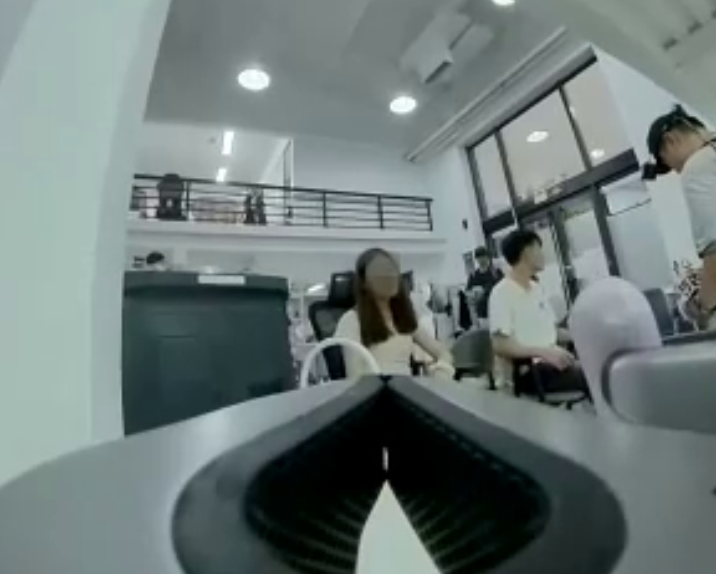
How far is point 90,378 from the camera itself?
423 mm

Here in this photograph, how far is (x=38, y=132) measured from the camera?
401mm

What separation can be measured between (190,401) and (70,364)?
51.5 centimetres

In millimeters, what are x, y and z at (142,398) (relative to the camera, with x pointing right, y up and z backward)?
(-499, -279, -837)

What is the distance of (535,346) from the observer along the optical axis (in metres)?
1.625

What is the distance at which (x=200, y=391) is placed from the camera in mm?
905

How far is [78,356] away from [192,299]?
494mm

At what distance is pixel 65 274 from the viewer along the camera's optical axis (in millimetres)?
413

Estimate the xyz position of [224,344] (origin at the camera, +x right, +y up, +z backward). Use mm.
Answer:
(-337, -153, -954)

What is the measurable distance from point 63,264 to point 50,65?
305mm

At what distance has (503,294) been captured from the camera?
68.67 inches

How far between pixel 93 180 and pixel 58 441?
0.334 metres

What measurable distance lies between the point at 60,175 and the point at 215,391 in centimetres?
65.0

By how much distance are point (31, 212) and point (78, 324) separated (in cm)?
15.7

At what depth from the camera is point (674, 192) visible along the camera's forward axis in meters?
3.340

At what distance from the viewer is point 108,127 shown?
1.468 feet

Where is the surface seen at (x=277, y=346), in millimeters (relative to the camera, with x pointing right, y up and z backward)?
(-223, -170, -1059)

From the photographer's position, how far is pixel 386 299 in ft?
5.265
